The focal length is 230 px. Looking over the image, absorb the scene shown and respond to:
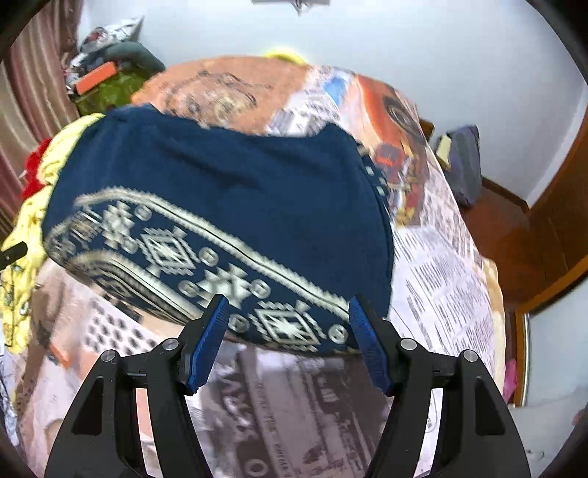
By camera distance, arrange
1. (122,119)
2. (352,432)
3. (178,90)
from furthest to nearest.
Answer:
(178,90)
(122,119)
(352,432)

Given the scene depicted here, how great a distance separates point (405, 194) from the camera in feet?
1.04

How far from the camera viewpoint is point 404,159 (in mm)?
369

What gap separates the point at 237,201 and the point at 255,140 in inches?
3.32

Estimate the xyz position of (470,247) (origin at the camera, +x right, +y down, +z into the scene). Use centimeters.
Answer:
(25.8, 0.6, 24.3)

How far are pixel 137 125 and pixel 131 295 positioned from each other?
0.670ft

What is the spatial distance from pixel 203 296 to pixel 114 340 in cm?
10.2

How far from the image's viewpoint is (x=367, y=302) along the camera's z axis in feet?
0.33

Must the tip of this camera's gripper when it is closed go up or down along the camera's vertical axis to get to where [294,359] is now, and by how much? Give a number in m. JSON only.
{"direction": "down", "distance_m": 0.052}

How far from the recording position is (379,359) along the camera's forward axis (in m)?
0.07

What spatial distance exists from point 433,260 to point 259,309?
0.20m

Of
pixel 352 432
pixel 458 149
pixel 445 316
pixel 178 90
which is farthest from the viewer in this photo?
pixel 458 149

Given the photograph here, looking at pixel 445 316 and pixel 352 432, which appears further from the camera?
pixel 445 316

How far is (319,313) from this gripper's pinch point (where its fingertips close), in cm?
3.7

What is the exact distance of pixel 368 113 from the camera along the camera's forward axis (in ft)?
1.31

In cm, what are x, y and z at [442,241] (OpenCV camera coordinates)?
(20.5, -0.2, 24.8)

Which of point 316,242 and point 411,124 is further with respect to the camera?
point 411,124

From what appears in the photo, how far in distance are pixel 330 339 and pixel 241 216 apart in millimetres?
121

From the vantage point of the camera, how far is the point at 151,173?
187 mm

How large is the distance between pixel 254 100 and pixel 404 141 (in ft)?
1.12

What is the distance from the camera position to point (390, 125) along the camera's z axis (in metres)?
0.41

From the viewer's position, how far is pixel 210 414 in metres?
0.12

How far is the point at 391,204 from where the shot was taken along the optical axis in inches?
11.72

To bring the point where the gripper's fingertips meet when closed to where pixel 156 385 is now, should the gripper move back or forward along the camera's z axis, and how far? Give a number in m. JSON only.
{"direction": "back", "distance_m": 0.077}

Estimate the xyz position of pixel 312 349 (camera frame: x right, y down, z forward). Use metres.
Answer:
(0.019, 0.077, 0.150)

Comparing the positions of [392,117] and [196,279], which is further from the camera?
[392,117]

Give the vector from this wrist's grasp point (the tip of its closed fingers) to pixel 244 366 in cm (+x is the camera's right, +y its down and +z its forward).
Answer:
(-3.2, 5.4, 1.9)
